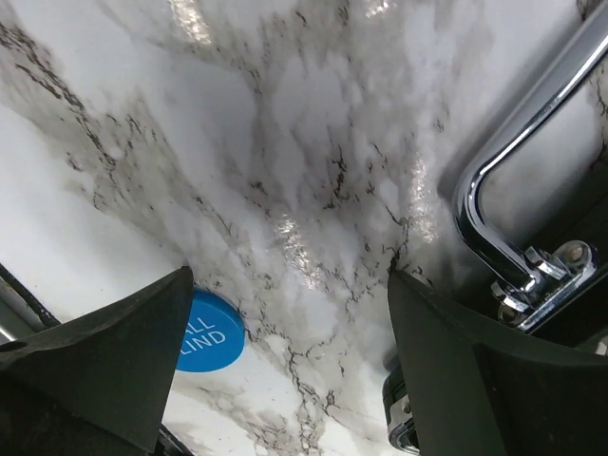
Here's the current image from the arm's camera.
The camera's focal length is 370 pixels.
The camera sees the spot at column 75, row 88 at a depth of 11.0 centimetres.
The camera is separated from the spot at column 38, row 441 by 6.7 centimetres.
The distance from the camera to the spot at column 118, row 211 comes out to 13.4 centimetres.
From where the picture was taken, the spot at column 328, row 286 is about 15.3 centimetres away.
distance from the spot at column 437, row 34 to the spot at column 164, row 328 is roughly 11.9 centimetres
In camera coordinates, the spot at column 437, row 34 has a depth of 10.1 centimetres.
